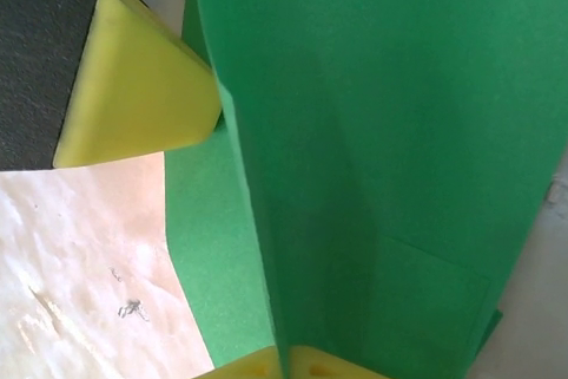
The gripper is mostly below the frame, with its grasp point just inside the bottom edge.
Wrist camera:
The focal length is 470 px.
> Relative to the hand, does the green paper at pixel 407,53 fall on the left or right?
right
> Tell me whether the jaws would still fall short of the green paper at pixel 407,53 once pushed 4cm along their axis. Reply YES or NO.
NO
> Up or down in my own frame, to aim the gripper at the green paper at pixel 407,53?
up
